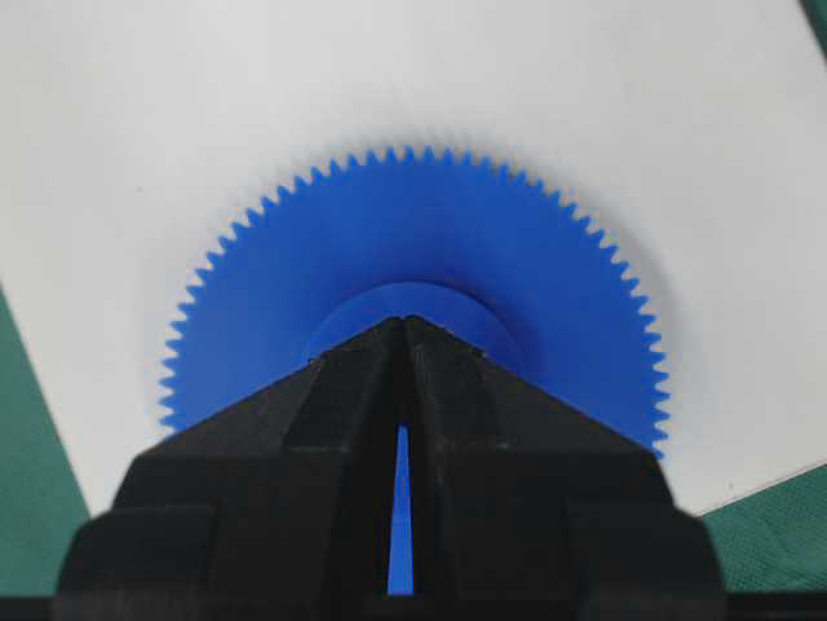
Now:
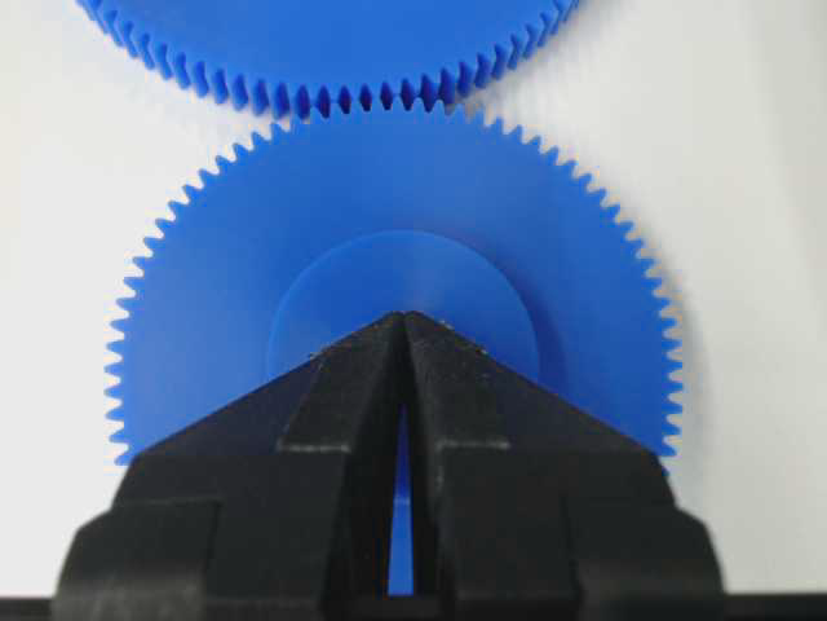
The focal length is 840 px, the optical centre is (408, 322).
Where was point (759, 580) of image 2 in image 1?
out of view
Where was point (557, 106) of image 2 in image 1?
out of view
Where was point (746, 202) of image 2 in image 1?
out of view
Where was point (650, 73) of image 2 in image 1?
out of view
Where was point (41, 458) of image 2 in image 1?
out of view
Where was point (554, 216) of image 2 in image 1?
out of view
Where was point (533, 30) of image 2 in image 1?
out of view
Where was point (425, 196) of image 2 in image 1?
out of view
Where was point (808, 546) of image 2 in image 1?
out of view
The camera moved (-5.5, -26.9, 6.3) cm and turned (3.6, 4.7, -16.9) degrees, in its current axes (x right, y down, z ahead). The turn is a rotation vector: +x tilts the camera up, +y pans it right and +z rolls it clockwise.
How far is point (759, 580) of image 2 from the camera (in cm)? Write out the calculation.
Match in image 1: out of view, so can't triangulate
Depth ≈ 19.1 cm
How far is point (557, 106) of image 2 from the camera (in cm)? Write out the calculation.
Match in image 1: out of view, so can't triangulate
Depth ≈ 21.0 cm
